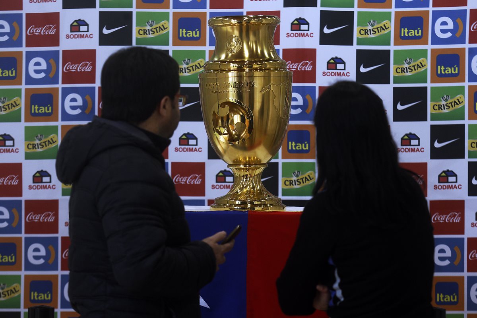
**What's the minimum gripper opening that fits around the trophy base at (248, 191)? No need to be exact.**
0.2 m

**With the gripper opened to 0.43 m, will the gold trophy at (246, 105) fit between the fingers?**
yep

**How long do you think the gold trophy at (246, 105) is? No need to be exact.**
0.6 m

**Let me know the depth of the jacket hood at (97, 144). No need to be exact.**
2.0 m

